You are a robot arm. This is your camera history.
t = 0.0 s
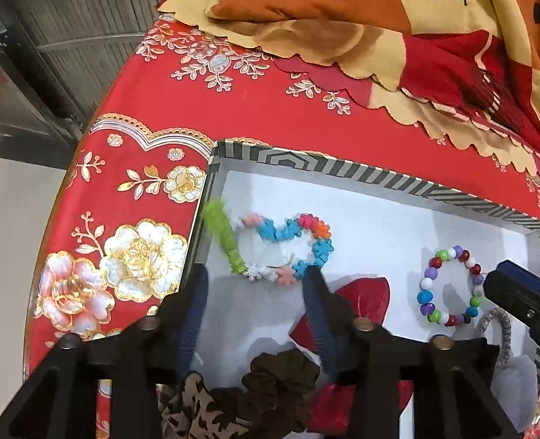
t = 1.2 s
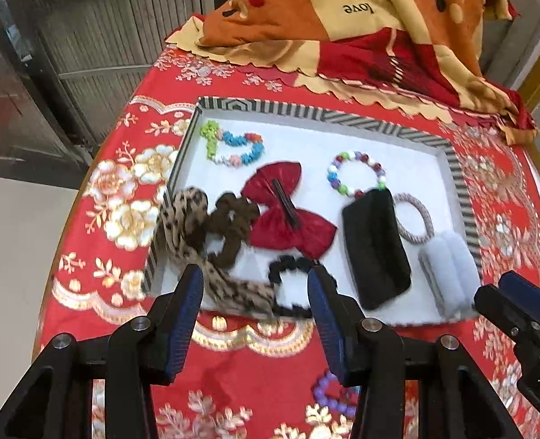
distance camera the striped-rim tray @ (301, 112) 12 inches or so.
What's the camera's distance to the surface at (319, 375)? Depth: 8 inches.
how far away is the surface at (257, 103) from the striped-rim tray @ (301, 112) 2 inches or so.
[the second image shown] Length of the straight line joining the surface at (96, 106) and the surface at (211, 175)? ~37 inches
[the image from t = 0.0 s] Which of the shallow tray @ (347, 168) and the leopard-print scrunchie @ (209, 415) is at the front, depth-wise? The leopard-print scrunchie, I think.
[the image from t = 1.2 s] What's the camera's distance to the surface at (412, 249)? Approximately 11 inches.
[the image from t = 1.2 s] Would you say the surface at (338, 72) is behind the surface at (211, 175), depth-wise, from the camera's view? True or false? true
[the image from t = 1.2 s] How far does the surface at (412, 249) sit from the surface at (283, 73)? I get 12 inches.
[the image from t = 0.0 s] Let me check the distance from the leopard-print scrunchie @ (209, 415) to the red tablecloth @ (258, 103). Looks like 8 inches.
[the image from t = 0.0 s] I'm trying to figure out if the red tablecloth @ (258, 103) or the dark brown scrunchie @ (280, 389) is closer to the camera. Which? The dark brown scrunchie.
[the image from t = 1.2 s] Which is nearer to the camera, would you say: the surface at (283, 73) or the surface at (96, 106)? Looks like the surface at (283, 73).
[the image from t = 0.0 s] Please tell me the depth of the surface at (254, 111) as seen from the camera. Looks like 8 inches.
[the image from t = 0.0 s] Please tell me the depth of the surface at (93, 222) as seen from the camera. Looks like 6 inches.
